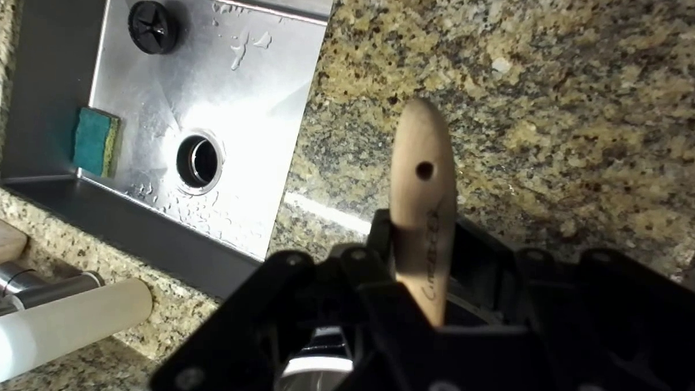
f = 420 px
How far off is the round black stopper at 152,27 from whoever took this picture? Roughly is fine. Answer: roughly 69 cm
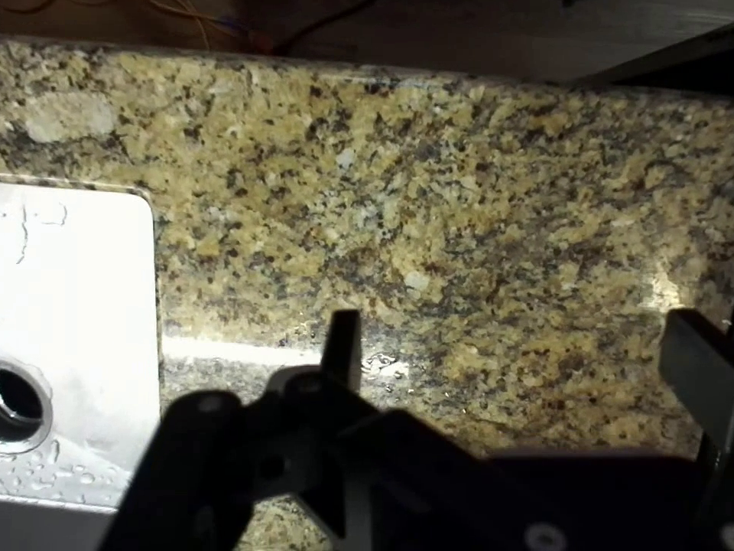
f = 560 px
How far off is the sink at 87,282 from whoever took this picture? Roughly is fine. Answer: roughly 58 cm
